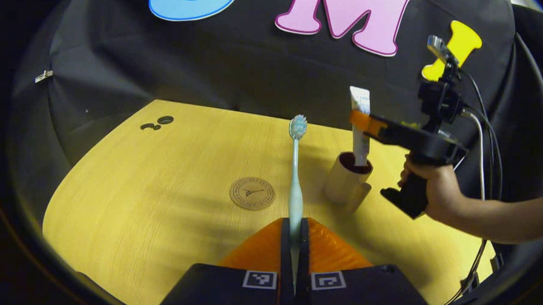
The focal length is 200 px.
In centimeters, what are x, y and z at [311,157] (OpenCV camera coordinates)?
(10.4, 1.6, 50.1)

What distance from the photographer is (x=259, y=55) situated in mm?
467

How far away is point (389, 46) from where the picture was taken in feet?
1.30

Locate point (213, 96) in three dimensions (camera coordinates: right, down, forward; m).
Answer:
(-0.192, -0.199, 0.583)

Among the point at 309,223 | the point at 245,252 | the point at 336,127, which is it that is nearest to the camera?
the point at 245,252

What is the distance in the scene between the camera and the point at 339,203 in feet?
1.21

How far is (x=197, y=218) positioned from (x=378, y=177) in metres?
0.43

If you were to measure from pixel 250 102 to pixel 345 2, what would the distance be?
448mm

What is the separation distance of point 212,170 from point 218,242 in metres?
0.18

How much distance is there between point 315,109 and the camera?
59.7 cm

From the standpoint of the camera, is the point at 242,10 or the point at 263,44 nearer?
the point at 242,10

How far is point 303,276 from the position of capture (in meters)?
0.07

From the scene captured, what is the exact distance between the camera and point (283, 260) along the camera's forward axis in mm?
83

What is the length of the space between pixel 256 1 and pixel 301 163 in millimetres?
489

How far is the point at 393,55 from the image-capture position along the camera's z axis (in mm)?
418

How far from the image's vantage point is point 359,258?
77 millimetres

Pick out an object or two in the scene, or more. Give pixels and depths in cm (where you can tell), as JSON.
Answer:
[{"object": "beige cup", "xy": [344, 183], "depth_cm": 34.1}, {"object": "wooden table", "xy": [152, 198], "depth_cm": 31.6}, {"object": "cable", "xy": [482, 144]}, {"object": "round brown coaster", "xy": [252, 193], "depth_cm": 37.7}, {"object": "white toothpaste tube", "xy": [362, 149]}, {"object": "pale blue toothbrush", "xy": [295, 168]}]

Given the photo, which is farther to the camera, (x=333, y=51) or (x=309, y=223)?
(x=333, y=51)
